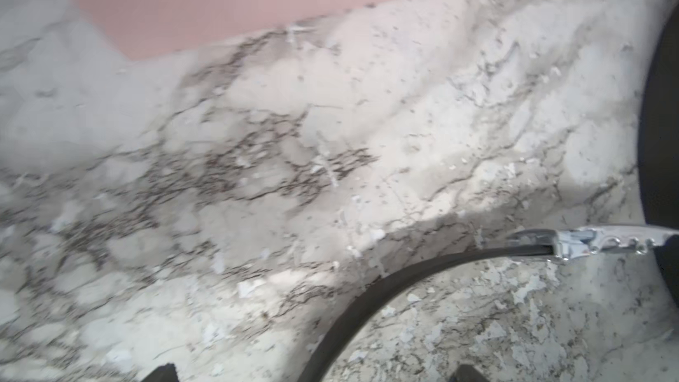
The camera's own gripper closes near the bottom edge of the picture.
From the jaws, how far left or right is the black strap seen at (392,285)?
right 5.8 cm
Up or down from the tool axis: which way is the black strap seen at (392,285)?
down
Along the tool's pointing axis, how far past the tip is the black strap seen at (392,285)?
8.8 cm
